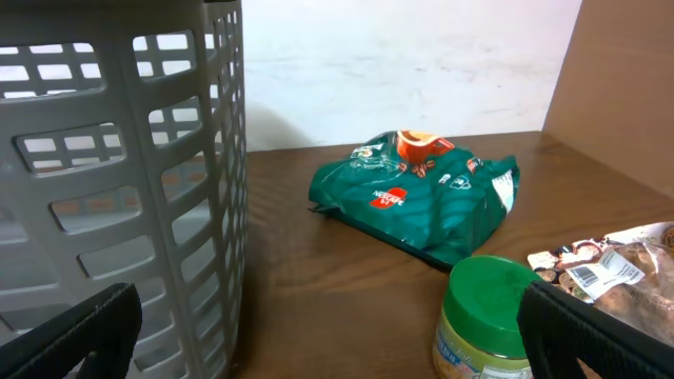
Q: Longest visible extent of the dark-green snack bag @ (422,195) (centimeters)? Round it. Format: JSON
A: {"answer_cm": 19}
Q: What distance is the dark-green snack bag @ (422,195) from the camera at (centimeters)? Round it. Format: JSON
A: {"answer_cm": 36}
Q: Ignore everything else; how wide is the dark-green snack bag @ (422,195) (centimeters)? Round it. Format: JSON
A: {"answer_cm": 13}
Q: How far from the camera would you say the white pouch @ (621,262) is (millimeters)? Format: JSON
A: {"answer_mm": 303}
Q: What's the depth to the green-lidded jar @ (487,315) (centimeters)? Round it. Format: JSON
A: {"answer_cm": 20}
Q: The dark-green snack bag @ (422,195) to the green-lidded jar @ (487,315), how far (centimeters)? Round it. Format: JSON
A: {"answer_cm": 17}
